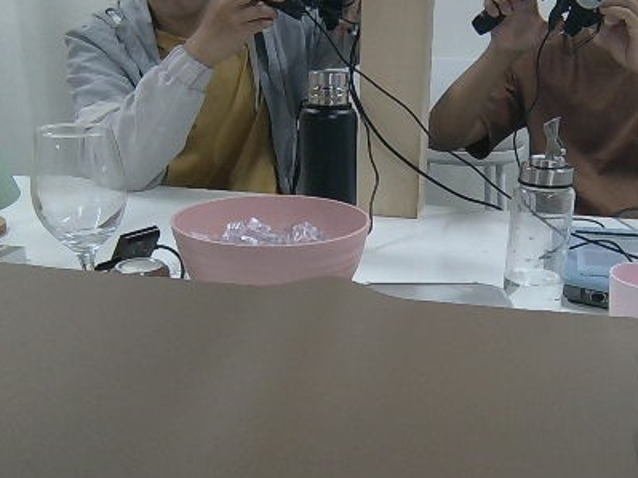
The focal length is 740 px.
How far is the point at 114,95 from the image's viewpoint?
1324 mm

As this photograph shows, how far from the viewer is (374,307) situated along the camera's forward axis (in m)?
0.509

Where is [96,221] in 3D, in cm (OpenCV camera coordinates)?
(-19.4, -1.5, 67.6)

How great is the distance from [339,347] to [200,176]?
1.066 meters

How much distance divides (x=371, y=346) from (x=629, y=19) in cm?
87.6

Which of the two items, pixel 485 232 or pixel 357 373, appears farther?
pixel 485 232

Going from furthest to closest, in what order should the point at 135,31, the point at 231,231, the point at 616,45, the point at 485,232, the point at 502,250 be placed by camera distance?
the point at 135,31
the point at 616,45
the point at 485,232
the point at 502,250
the point at 231,231

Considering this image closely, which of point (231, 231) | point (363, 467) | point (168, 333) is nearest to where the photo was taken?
point (363, 467)

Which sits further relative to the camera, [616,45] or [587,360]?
[616,45]

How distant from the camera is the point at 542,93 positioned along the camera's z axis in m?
1.384

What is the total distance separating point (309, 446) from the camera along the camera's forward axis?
347 mm

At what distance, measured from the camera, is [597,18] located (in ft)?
3.674

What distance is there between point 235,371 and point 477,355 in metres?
0.143

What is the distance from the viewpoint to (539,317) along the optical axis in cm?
49.0

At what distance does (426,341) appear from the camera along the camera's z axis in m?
0.456

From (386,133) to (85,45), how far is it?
1.882 feet

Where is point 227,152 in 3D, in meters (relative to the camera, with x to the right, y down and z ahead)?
(-0.176, -0.168, 1.492)

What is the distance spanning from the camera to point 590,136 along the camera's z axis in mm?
1371

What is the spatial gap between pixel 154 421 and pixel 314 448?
84mm

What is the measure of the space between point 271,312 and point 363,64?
0.679m

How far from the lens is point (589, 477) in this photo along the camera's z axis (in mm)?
317

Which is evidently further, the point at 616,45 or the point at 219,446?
the point at 616,45

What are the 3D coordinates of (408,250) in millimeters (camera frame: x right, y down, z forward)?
(118, 15, 978)
